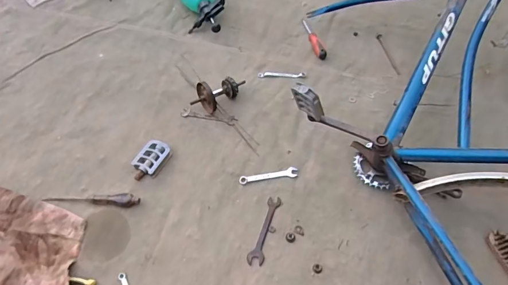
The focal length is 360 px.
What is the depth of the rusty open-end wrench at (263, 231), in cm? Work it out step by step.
Edge pixels: (271, 197), (250, 265)
Actual size parallel to the image plane ≈ 16.6 cm
Size in pixels = sqrt((271 - 250)^2 + (265 - 197)^2) = 71 px
Depth = focal length * actual size / size in pixels = 360 * 16.6 / 71 = 84.2 cm
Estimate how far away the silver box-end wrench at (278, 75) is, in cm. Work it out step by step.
Edge pixels: (257, 74), (306, 75)
Actual size parallel to the image plane ≈ 14.7 cm
Size in pixels = sqrt((306 - 257)^2 + (75 - 74)^2) = 49 px
Depth = focal length * actual size / size in pixels = 360 * 14.7 / 49 = 108.0 cm
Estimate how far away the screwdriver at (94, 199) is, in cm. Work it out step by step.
Edge pixels: (42, 200), (140, 200)
Actual size parallel to the image plane ≈ 23.9 cm
Size in pixels = 140 - 42 = 98 px
Depth = focal length * actual size / size in pixels = 360 * 23.9 / 98 = 87.8 cm
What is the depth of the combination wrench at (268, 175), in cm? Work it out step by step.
Edge pixels: (238, 179), (297, 171)
Actual size parallel to the image plane ≈ 14.8 cm
Size in pixels = sqrt((297 - 238)^2 + (179 - 171)^2) = 60 px
Depth = focal length * actual size / size in pixels = 360 * 14.8 / 60 = 88.8 cm
